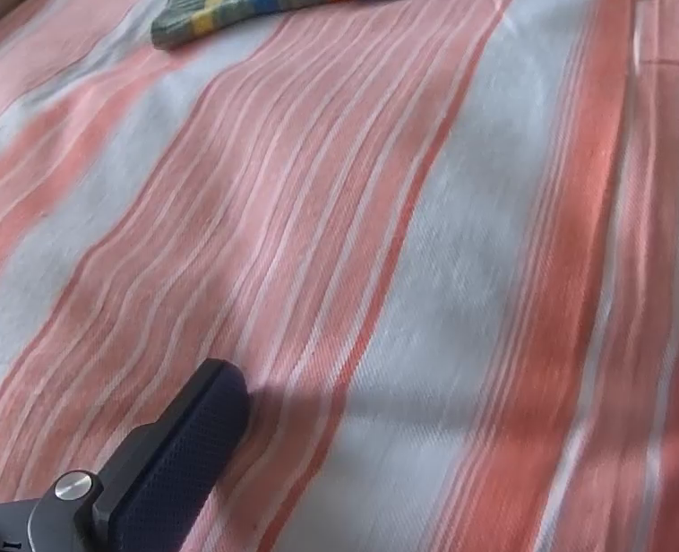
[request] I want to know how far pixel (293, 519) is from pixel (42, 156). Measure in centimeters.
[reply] Estimated: 15.9 centimeters.
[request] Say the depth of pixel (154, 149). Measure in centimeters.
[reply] Pixel (154, 149) sits about 16.4 centimeters away.
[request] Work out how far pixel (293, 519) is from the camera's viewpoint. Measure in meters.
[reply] Somewhere near 0.092 meters.
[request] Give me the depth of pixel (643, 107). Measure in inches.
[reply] Estimated at 4.8 inches.
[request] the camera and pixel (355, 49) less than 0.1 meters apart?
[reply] no
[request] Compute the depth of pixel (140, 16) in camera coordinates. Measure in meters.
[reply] The camera is 0.242 meters from pixel (140, 16).
